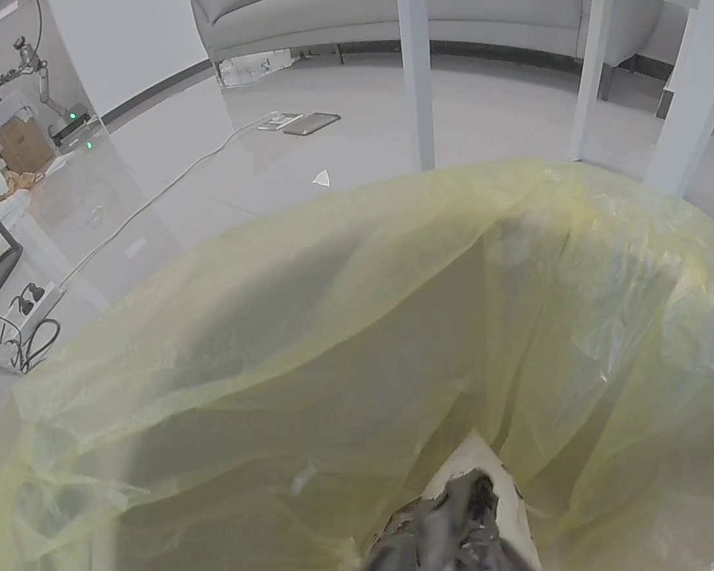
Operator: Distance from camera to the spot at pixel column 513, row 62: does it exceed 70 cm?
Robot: yes
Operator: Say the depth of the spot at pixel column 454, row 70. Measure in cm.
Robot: ~124.9 cm
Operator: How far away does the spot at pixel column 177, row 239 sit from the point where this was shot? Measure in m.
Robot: ~0.692 m
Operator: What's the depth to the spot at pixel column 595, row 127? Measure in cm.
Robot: ~71.9 cm
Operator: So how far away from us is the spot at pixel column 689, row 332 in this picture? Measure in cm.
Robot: ~7.4 cm
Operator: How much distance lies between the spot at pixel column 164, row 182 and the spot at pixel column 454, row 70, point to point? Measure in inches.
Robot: ~43.5 in
